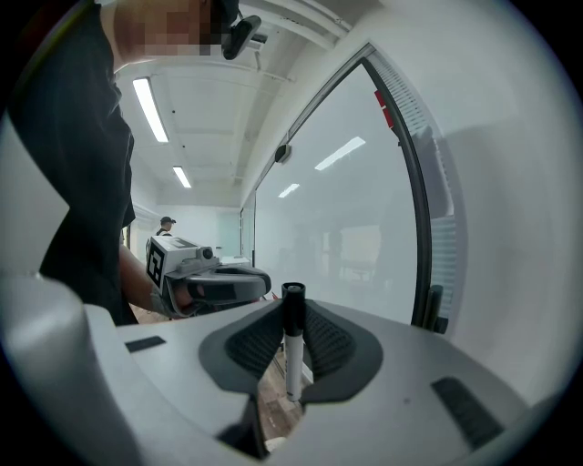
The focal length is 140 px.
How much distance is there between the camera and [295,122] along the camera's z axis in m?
1.101

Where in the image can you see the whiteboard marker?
(291, 359)

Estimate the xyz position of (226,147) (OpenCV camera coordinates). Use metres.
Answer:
(-1.525, -1.995, 2.715)

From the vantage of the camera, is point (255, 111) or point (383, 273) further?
point (255, 111)

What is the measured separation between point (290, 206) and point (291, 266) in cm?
25.7

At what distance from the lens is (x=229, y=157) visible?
3.102m

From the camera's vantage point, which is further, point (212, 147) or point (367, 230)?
point (212, 147)

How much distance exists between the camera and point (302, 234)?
489mm

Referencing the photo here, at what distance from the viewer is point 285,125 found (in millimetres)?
1271

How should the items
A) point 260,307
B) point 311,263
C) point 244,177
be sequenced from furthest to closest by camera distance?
point 244,177 → point 311,263 → point 260,307

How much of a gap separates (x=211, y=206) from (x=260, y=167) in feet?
9.840

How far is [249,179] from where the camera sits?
303.2 centimetres

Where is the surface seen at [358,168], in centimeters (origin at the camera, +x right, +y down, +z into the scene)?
(15.0, -14.5, 27.4)

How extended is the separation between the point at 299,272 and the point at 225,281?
0.391 meters

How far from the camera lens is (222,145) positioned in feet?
8.550

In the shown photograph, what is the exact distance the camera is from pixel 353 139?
0.904ft

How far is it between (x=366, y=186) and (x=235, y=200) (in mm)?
4896

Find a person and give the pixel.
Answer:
[165, 224]

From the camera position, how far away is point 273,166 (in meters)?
0.785
